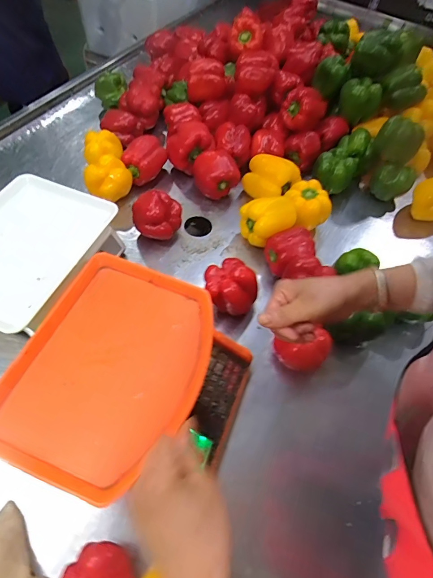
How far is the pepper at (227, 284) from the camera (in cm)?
61.3
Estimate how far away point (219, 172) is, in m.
0.726
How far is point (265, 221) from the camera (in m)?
0.658
